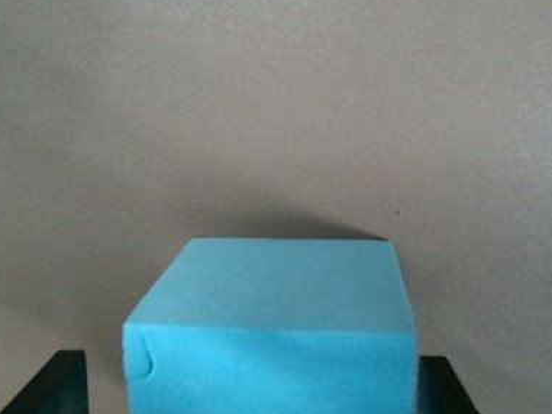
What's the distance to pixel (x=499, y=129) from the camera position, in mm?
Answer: 159 millimeters
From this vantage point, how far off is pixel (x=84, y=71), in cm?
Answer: 16.9 centimeters
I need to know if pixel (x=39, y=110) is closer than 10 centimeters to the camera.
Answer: nope
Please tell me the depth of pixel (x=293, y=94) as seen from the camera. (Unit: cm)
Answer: 16.4 centimeters
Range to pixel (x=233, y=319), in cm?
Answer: 12.2 centimeters
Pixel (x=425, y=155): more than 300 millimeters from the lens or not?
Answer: nope
